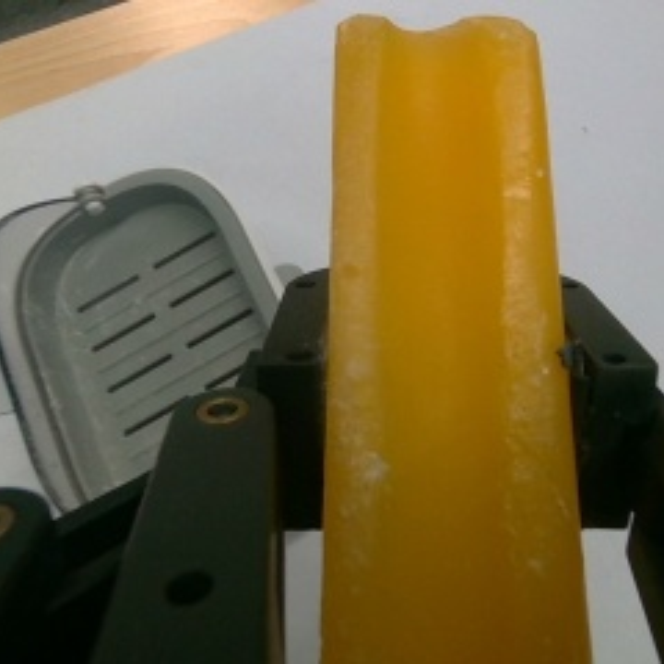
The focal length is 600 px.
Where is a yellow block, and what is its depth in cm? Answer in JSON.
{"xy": [452, 518], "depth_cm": 7.2}
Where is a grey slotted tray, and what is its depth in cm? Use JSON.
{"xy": [131, 297], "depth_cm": 21.0}
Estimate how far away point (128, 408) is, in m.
0.202
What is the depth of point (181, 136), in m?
0.271
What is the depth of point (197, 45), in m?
0.290
